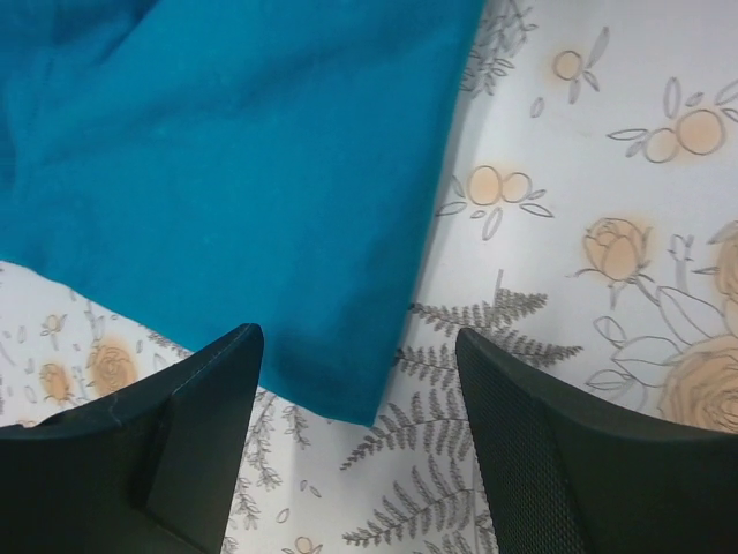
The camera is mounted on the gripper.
Tell me how far into the scene the spot at pixel (507, 493) sits, measured from the camera.
3.8 inches.

how far between the spot at pixel (446, 110) and the spot at pixel (507, 493)
4.2 inches.

Less than 9 inches from the camera: is that where the spot at pixel (446, 110) is?
Yes.

